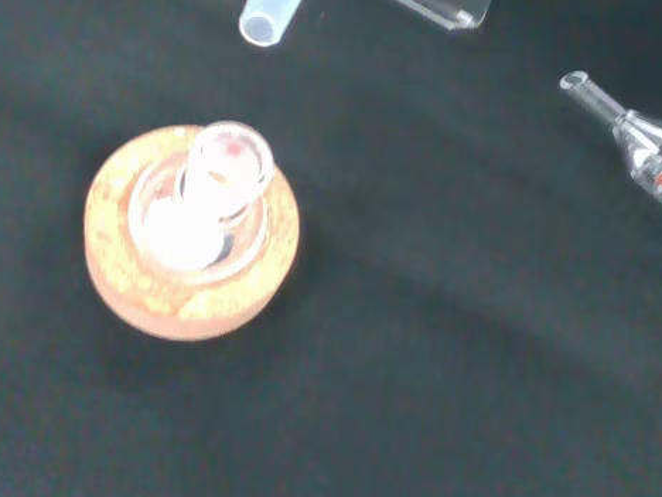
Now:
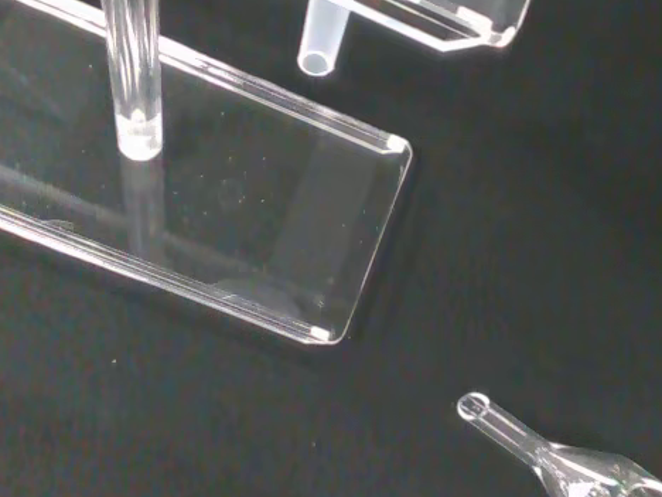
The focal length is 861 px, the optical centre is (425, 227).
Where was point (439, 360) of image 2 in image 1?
[546, 49]
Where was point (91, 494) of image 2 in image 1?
[317, 92]
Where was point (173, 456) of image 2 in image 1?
[369, 78]
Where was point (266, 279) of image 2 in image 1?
out of view
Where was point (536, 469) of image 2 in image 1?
[614, 128]
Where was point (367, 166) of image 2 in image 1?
out of view
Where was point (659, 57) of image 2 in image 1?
out of view
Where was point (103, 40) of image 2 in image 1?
out of view
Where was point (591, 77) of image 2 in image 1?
out of view
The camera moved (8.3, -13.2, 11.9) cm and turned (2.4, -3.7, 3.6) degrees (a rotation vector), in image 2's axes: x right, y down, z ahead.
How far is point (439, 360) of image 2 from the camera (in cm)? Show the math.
Same point in image 1: (546, 49)
Lens distortion: small
Without the rotation = (546, 49) rotated by (-2.4, 3.7, -3.6) degrees = (592, 76)
Shift in y = 76 - 360 = -284 px
Pixels from centre = 76 - 227 = -151 px
Depth = (focal length · move down - pixels from centre · move ahead) / shift = (861 · (-13.2) - (-151) · 11.9) / (-284) = (-11365.2 - (-1796.9)) / (-284) = -9568.3 / (-284) = 33.7 cm
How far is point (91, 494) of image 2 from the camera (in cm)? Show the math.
Same point in image 1: (317, 92)
Lens distortion: small
Without the rotation = (317, 92) rotated by (-2.4, 3.7, -3.6) degrees = (366, 135)
Shift in y = 135 - 494 = -359 px
Pixels from centre = 135 - 227 = -92 px
Depth = (focal length · move down - pixels from centre · move ahead) / shift = (861 · (-13.2) - (-92) · 11.9) / (-359) = (-11365.2 - (-1094.8)) / (-359) = -10270.4 / (-359) = 28.6 cm
